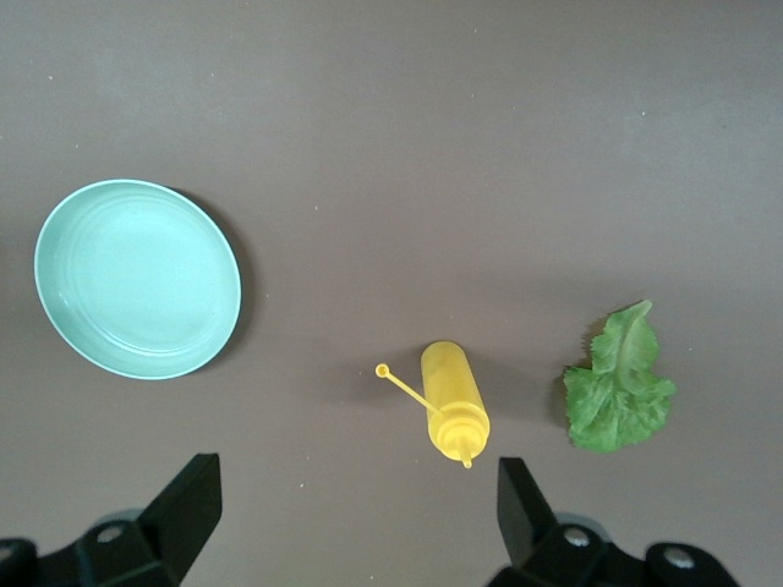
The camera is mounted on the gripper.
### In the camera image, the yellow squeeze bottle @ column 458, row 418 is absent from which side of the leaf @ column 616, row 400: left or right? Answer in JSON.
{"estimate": "right"}

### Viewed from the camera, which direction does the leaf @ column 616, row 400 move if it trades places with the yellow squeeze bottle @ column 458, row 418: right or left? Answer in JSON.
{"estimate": "left"}

